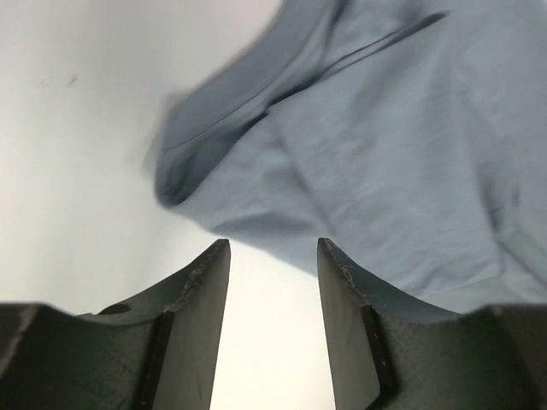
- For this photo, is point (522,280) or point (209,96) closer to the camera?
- point (209,96)
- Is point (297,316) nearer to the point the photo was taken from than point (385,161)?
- nope
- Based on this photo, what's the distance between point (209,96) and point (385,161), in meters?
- about 0.129 m
